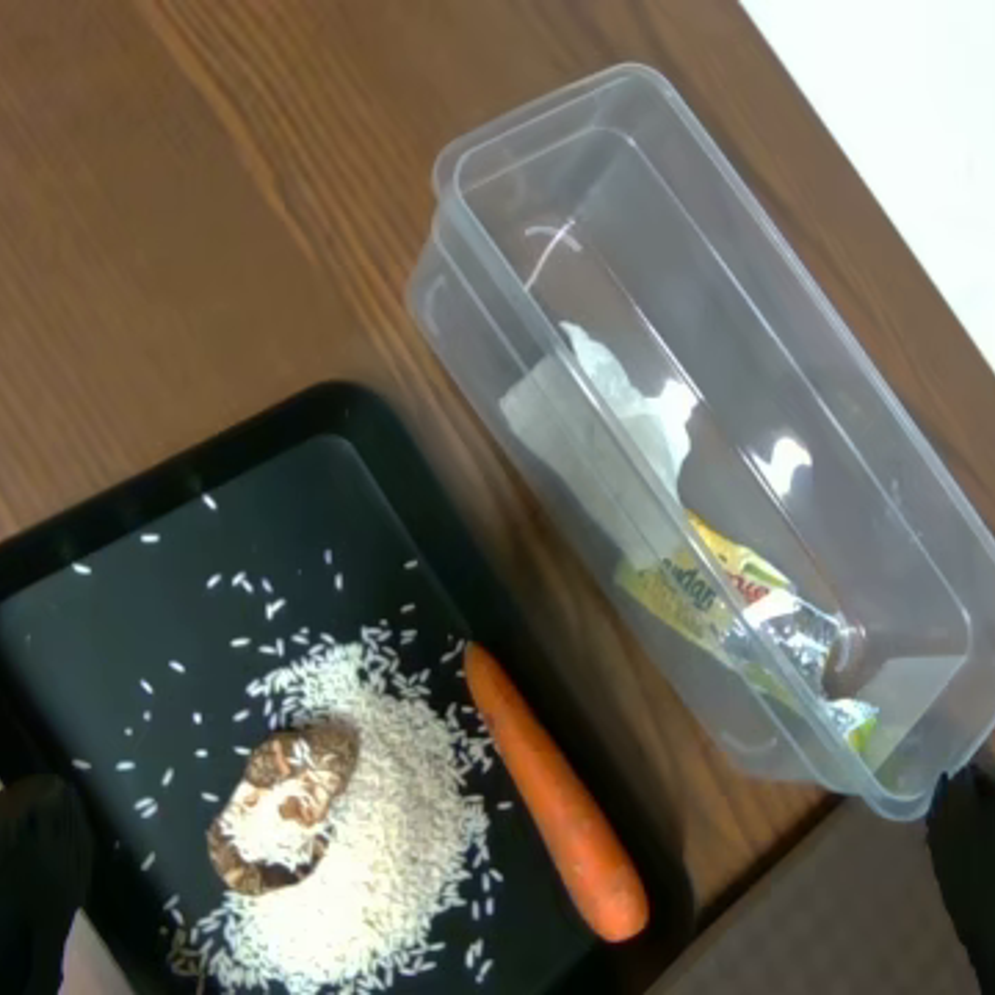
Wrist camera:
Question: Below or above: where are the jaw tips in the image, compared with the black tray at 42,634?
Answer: Below.

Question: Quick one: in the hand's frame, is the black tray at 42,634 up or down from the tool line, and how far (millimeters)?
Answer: Down by 123 mm.

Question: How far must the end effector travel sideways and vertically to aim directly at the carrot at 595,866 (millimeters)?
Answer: Right by 34 mm; down by 225 mm.

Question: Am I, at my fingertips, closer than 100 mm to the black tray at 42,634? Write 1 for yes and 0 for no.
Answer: 0

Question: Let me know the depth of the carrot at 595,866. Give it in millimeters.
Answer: 368 mm.

